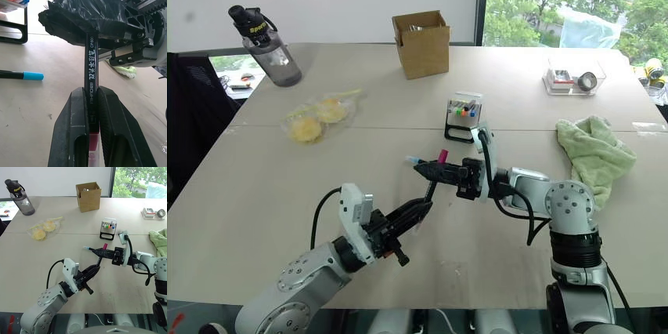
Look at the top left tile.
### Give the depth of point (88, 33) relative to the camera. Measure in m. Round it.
0.10 m

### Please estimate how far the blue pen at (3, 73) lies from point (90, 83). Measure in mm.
155 mm

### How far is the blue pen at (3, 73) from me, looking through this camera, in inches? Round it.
8 in

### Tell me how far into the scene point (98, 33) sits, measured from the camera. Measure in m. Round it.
0.10 m

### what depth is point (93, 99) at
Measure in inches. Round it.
4 in

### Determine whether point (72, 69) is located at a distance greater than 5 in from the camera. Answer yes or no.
Yes

